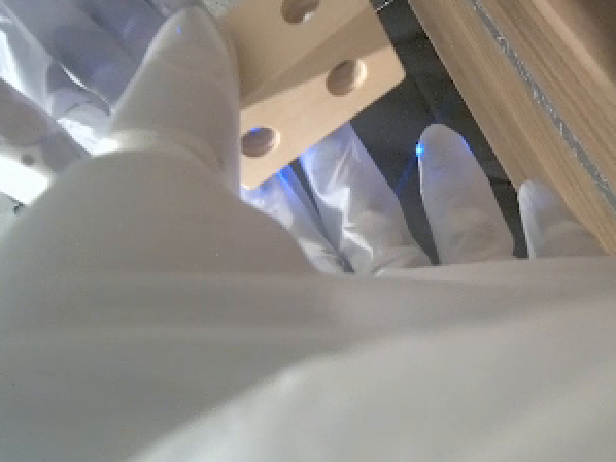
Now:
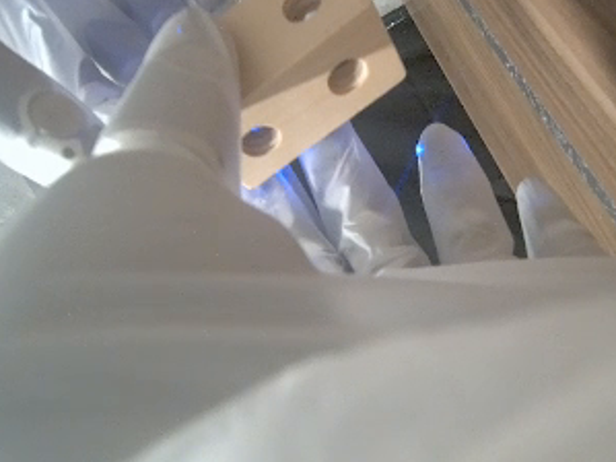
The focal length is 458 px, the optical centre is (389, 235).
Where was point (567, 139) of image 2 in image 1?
[564, 123]
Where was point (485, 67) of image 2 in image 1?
[480, 48]
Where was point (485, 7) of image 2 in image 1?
out of view
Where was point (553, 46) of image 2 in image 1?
[550, 25]
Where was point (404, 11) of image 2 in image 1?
out of view
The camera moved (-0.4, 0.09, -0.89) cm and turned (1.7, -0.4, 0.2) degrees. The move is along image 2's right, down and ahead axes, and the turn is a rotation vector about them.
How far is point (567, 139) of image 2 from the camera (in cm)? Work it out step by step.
Match in image 1: (564, 123)
Lens distortion: small, but non-square pixels can throw off triangulation
Depth by eye ≈ 30.1 cm
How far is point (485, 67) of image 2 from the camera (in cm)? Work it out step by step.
Match in image 1: (480, 48)
Lens distortion: small, but non-square pixels can throw off triangulation
Depth by eye ≈ 43.2 cm
